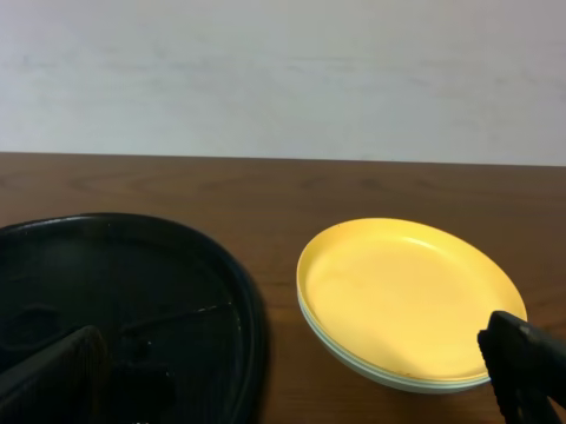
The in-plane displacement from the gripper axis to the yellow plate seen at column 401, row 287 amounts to 11 centimetres right and 14 centimetres down.
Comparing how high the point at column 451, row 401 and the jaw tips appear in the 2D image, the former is lower.
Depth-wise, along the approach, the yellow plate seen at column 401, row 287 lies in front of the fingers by 22 centimetres.
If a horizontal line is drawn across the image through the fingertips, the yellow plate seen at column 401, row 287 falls above it.
